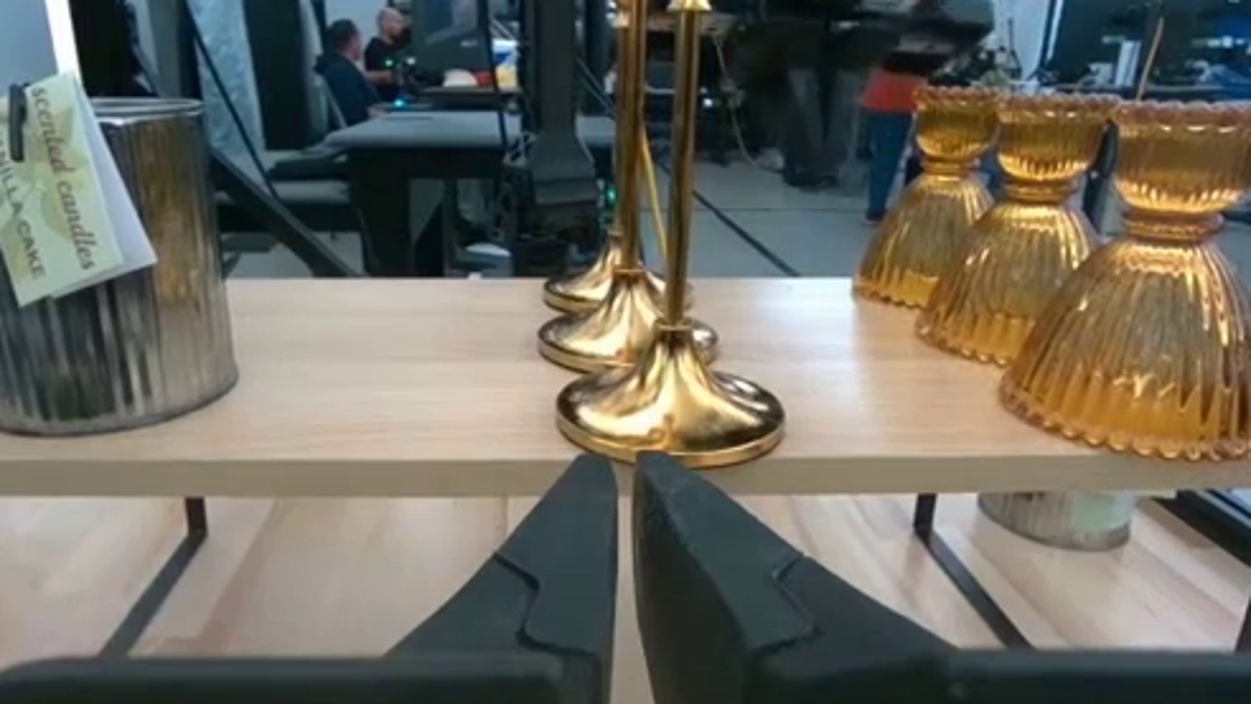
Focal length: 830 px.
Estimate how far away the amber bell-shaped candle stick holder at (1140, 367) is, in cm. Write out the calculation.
True size: about 9.8 cm
Edge pixels: (1137, 454), (1153, 103)
Size in the image = sqrt((1153 - 1137)^2 + (454 - 103)^2) = 351 px
Distance = focal length * true size / size in the image = 830 * 9.8 / 351 = 23.2 cm
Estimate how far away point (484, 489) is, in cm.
22.8
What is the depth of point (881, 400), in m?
0.266
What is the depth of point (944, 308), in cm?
31.5
